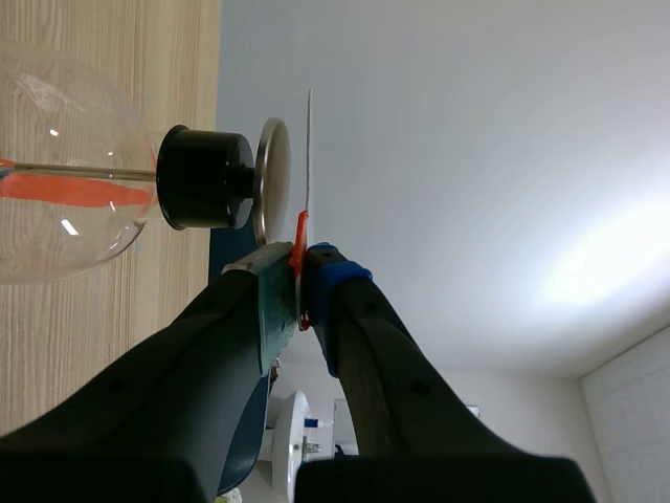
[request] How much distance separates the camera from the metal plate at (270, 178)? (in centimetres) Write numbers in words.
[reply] fifteen centimetres
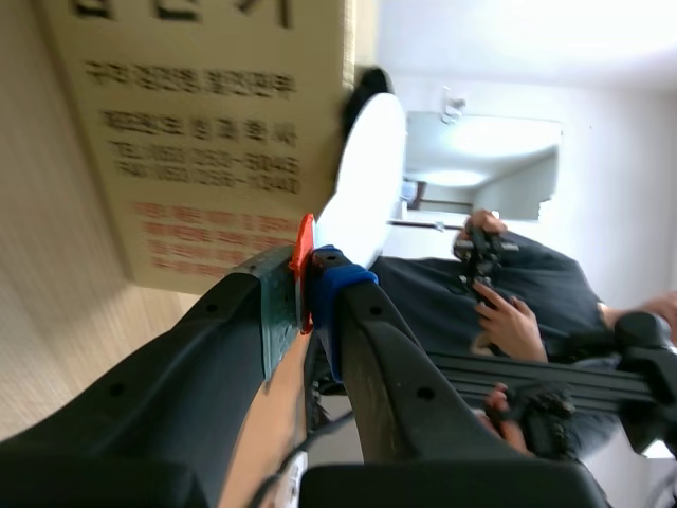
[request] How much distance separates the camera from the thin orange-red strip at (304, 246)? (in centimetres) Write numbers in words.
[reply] eleven centimetres
